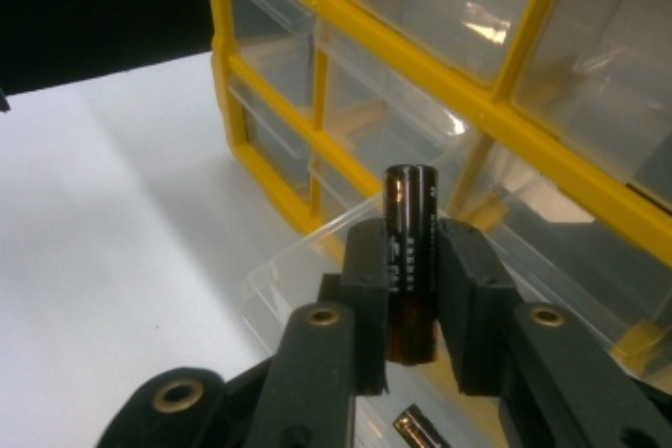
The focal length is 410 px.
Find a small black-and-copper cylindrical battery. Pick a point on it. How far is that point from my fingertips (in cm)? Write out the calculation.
Where the fingertips would meet: at (404, 247), depth ≈ 11.2 cm
Small black-and-copper cylindrical battery: at (409, 180), depth ≈ 8.9 cm
Forward = object depth - fingertip depth = 8.9 - 11.2 = -2.3 cm
Right of the fingertips ≈ -0.1 cm
Down from the fingertips ≈ -1.6 cm
Distance = √(forward² + right² + down²) = √((-2.3)² + (-0.1)² + (-1.6)²) = 2.8 cm
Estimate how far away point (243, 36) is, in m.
0.32
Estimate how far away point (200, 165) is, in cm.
41.8
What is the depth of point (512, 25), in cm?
15.7
